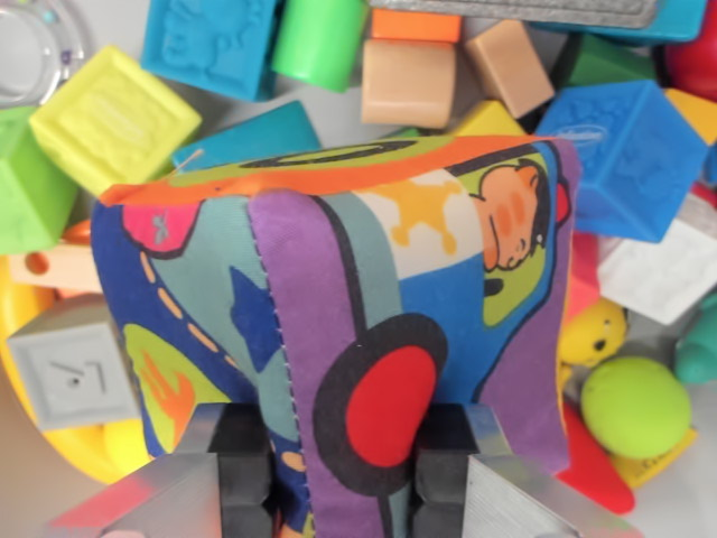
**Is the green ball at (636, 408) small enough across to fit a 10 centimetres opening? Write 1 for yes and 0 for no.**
1

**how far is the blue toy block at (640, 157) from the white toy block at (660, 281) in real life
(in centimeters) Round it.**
8 centimetres

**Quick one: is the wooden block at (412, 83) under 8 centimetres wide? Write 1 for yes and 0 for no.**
1

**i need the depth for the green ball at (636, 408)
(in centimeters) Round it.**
33 centimetres

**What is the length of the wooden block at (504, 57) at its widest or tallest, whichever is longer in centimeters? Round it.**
4 centimetres

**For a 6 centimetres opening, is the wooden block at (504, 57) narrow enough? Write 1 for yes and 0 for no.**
1

